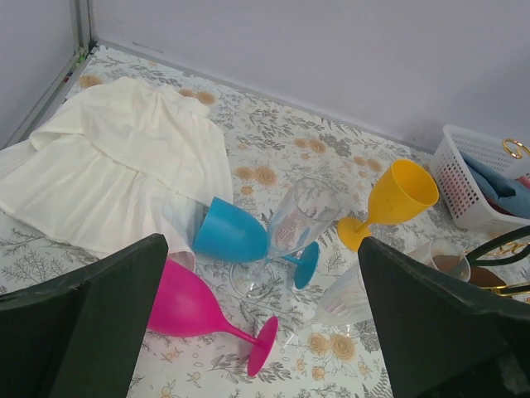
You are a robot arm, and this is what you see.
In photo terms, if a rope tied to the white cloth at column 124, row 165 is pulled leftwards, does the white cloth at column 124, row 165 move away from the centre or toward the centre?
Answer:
Away from the centre.
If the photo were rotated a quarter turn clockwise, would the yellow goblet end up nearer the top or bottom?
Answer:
Bottom.
